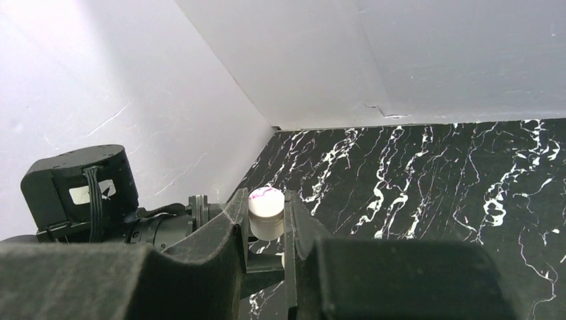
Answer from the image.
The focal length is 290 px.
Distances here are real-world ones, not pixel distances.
Pixel 23,137 and pixel 533,34 sit about 81 cm from each other.
Comparing pixel 119,125 with pixel 533,34, the nearer to the camera is pixel 533,34.
In this image, the depth of pixel 45,231 is roughly 21 cm.
The camera is separated from pixel 348,131 by 68 cm.
Pixel 48,105 and pixel 45,231 are 43 cm apart.
The distance between the camera and pixel 23,137 comes out to 50 cm.
The camera is separated from pixel 48,105 by 53 cm.
